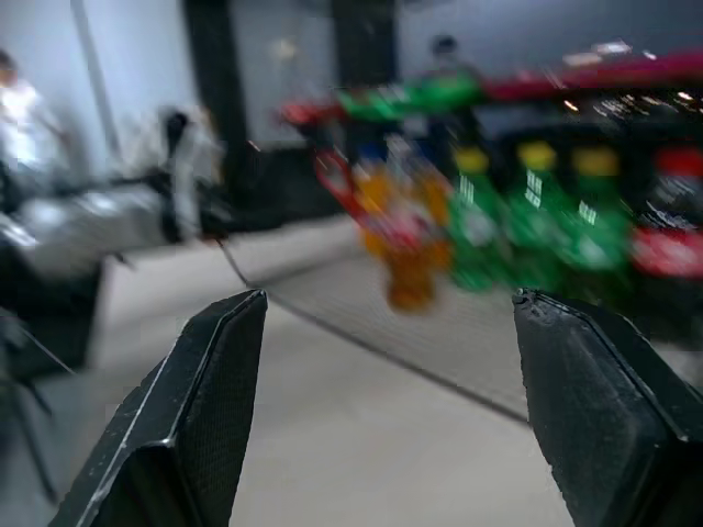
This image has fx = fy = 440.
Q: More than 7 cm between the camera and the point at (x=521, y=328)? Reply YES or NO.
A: YES.
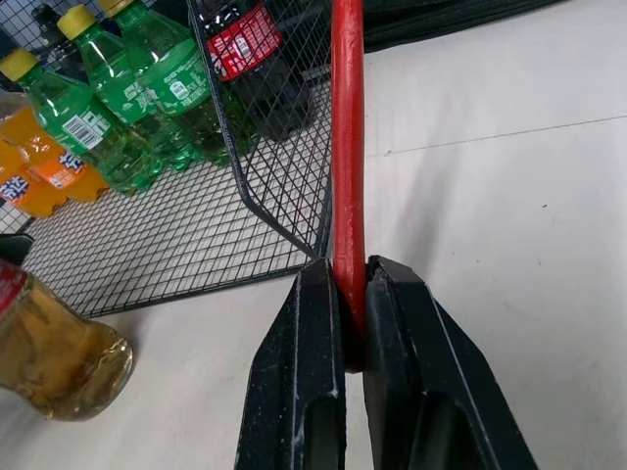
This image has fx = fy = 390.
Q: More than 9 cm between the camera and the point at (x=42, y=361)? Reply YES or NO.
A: YES.
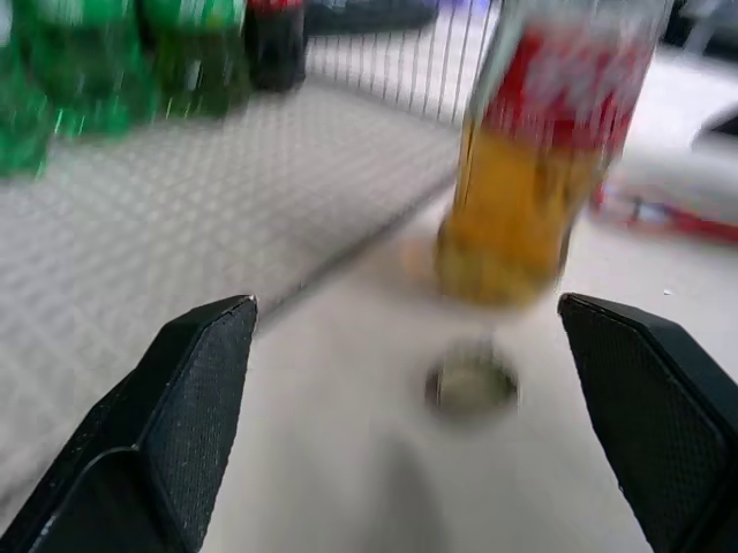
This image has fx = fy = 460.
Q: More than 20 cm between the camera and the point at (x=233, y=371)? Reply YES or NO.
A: NO.
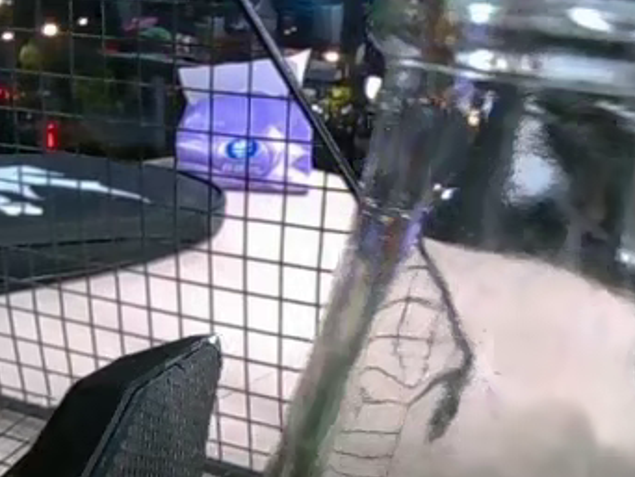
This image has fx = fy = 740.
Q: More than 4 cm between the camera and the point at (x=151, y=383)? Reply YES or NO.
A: YES.
